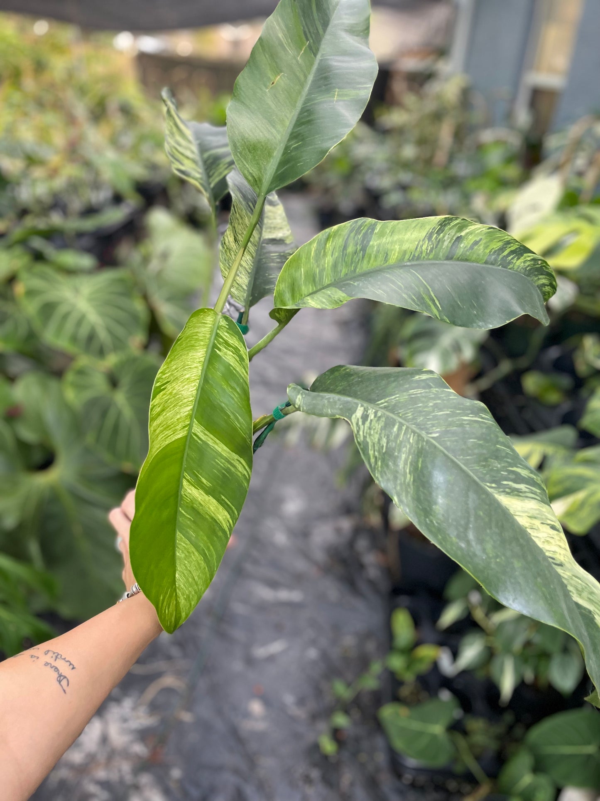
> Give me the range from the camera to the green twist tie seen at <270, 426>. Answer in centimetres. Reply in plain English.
The green twist tie seen at <270, 426> sits 58.0 cm from the camera.
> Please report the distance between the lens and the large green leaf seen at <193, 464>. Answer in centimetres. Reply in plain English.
From where the picture was taken, the large green leaf seen at <193, 464> is about 48.3 cm away.
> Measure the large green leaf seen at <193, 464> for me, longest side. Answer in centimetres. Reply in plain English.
Measured end to end, the large green leaf seen at <193, 464> is approximately 22.3 cm.
